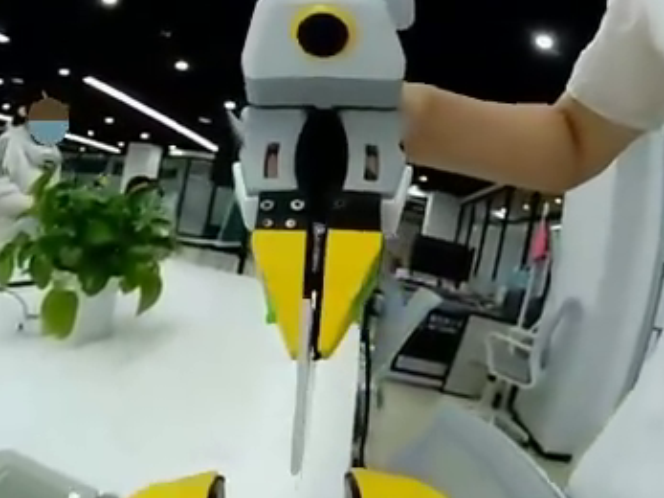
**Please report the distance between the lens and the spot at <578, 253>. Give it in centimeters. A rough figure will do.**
223 centimeters.

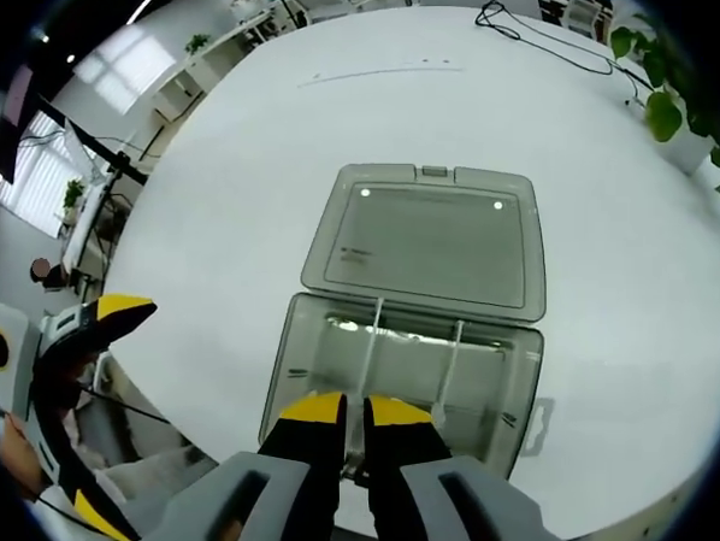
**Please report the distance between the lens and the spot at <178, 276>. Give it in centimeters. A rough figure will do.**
28 centimeters.

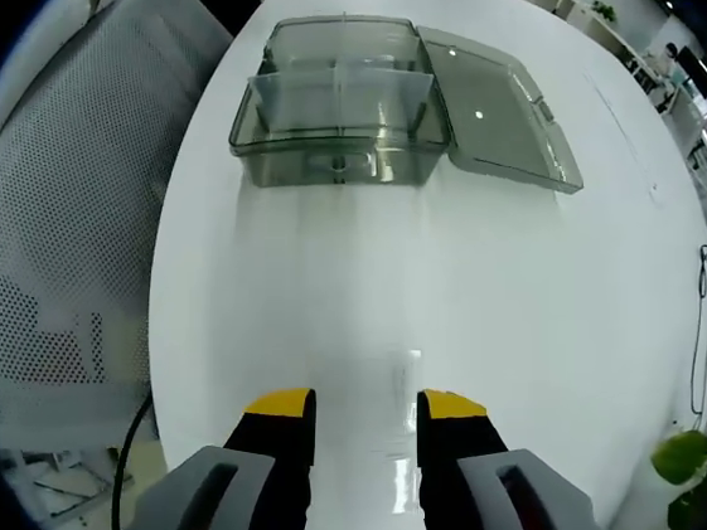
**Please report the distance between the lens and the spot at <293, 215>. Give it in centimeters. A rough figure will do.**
16 centimeters.

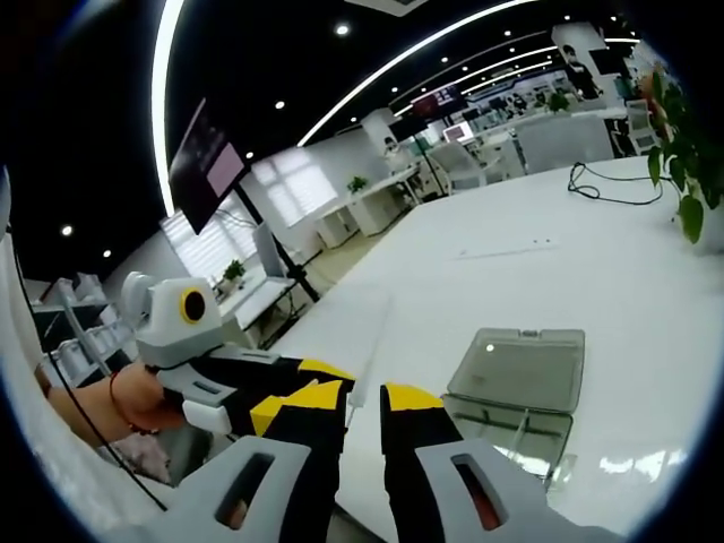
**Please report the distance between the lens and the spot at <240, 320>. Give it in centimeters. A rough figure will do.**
81 centimeters.

